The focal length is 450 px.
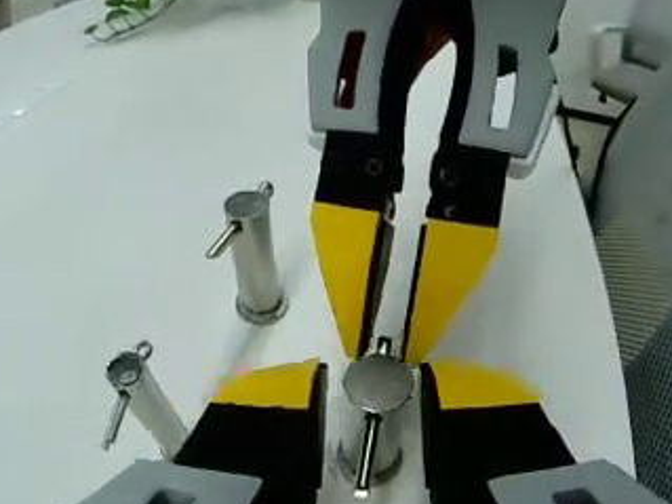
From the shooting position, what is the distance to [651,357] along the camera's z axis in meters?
0.22

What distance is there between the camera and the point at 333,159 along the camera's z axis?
0.426 ft

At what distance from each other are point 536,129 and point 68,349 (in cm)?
22.9

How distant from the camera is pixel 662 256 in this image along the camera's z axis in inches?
8.93

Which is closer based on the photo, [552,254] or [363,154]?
[363,154]

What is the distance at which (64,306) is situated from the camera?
0.22m

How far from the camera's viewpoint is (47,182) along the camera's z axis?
30.4cm

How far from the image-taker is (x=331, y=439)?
174 millimetres

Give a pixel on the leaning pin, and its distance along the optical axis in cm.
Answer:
(142, 397), 12.6 cm

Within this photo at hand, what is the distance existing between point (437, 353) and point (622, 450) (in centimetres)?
10.3

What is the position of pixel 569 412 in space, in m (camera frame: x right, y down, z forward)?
(0.104, 0.078, 0.176)

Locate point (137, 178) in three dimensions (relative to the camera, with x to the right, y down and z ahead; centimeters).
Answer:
(-15.1, -5.1, 31.1)

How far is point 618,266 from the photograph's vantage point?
0.26m

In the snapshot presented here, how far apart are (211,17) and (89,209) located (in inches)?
22.78

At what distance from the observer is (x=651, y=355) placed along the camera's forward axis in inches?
8.51

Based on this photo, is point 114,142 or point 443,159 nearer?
point 443,159

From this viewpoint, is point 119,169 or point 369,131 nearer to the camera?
point 369,131

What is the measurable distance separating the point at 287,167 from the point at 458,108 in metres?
0.21
